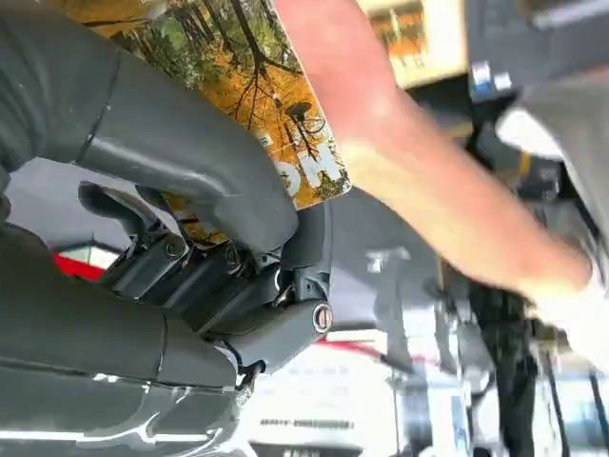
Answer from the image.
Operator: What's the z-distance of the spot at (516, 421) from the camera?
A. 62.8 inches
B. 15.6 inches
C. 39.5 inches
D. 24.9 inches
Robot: A
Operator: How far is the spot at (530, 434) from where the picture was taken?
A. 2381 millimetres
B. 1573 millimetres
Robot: B
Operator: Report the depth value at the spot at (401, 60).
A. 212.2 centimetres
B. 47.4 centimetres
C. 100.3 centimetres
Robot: B
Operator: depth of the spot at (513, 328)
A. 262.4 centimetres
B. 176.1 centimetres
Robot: B
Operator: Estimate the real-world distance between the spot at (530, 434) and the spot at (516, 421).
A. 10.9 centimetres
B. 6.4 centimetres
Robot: B
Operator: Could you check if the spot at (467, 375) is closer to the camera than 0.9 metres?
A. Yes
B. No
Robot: B
